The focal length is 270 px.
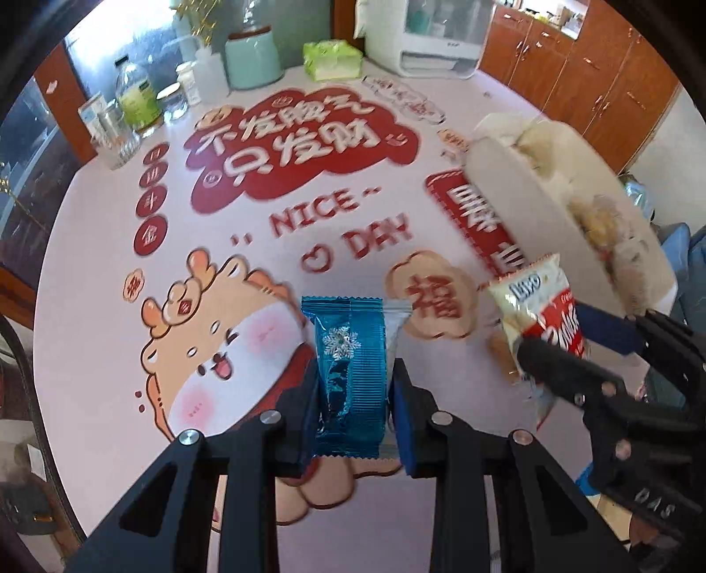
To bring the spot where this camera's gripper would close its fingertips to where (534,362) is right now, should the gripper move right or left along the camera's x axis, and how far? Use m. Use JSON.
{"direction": "right", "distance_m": 0.078}

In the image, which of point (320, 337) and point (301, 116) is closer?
point (320, 337)

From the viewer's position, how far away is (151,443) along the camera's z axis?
0.570ft

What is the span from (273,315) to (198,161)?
0.271 metres

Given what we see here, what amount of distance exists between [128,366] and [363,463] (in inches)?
9.57

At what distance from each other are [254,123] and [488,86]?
57.8cm

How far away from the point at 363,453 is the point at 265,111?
0.478m

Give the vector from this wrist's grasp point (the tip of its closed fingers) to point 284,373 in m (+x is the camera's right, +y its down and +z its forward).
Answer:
(-0.054, 0.026, 0.078)

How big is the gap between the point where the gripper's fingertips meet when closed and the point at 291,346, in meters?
0.100

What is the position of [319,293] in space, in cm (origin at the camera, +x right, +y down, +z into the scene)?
(-2.8, -0.5, 23.6)

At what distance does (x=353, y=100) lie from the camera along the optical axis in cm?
37.2

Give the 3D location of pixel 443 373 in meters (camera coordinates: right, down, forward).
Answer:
(0.078, 0.062, 0.213)

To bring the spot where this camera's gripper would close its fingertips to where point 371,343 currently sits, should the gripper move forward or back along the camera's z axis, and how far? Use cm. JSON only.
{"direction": "back", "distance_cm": 2.6}

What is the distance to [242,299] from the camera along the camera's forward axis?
0.231m

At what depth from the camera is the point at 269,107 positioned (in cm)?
36.2

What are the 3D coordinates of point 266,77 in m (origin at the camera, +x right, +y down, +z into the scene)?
(-0.168, -0.441, 0.386)

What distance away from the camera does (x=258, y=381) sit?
0.673 feet

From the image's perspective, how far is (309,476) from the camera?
17.8 cm

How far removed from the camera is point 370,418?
0.097 metres

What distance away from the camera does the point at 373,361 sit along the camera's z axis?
102 millimetres

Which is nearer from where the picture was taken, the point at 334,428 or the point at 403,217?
the point at 334,428

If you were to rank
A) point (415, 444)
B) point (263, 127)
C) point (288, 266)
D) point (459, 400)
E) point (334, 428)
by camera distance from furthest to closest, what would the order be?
point (263, 127)
point (288, 266)
point (459, 400)
point (334, 428)
point (415, 444)

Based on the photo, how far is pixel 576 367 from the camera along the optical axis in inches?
3.03

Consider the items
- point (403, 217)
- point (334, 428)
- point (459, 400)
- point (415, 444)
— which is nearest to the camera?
point (415, 444)

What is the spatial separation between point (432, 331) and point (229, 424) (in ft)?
0.621

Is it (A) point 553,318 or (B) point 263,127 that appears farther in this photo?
(B) point 263,127

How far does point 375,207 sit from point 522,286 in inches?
7.91
